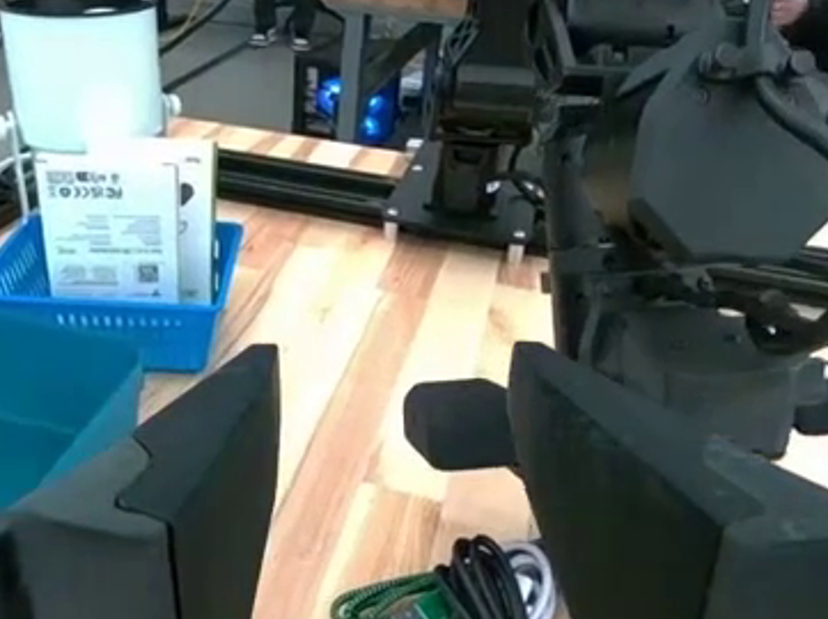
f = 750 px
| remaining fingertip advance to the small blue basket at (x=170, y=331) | 11.9 inches. |
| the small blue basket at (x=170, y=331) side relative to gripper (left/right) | Left. |
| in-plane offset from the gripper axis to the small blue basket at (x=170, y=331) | Left 4.3 inches, down 5.6 inches. |
